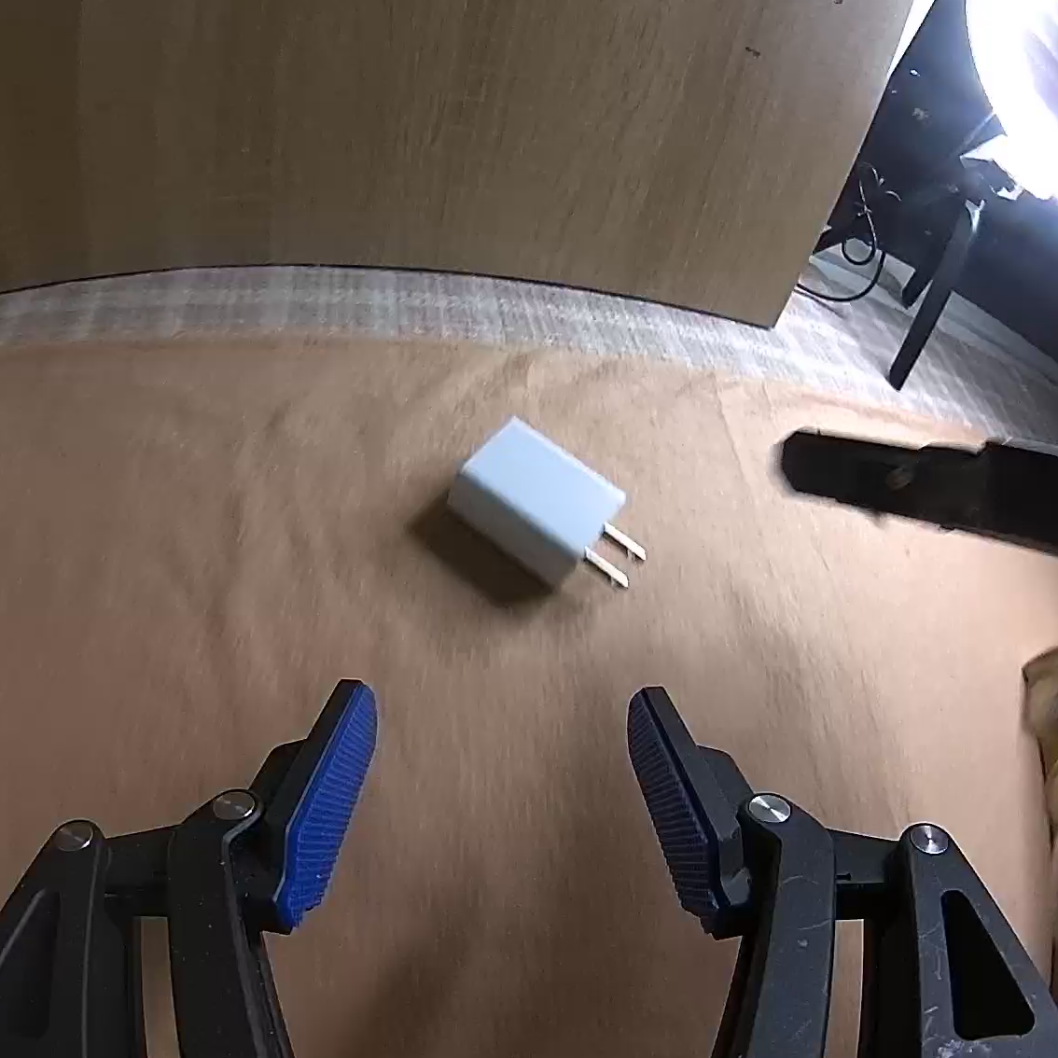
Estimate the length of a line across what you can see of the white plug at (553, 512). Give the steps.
Physical span ≈ 3.8 cm
Edges: (519, 562), (587, 466)
Apparent span = sqrt((587 - 519)^2 + (562 - 466)^2) = 118 px
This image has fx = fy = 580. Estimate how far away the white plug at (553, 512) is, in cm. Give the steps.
Distance = focal length * physical span / apparent span = 580 * 3.8 / 118 = 18.7 cm
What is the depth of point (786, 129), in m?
0.198
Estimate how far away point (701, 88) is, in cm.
18.2
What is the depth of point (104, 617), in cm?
14.4
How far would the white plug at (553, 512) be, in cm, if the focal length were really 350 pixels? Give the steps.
Distance = focal length * physical span / apparent span = 350 * 3.8 / 118 = 11.3 cm
